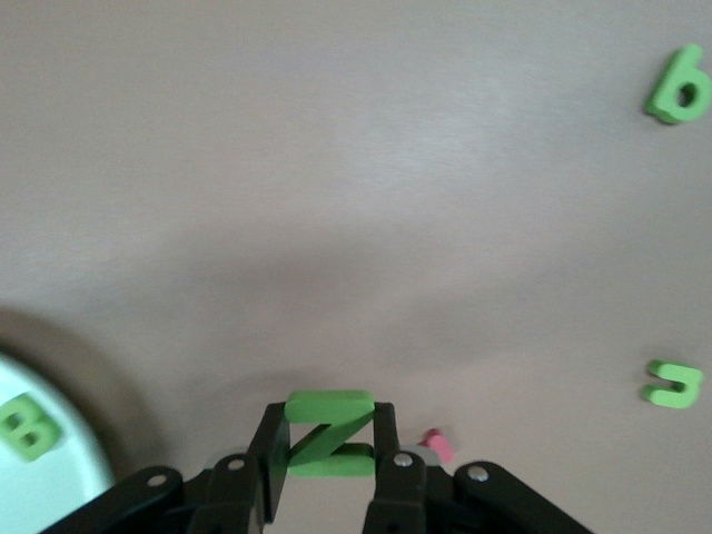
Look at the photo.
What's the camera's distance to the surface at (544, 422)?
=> 23.2 centimetres.
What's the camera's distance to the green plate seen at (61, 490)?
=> 22.2 centimetres.
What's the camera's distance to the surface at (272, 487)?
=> 12.6 centimetres.
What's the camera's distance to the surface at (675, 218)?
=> 21.8 centimetres.
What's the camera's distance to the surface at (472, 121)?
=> 20.8 centimetres.
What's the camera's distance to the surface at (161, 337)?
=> 21.8 centimetres.
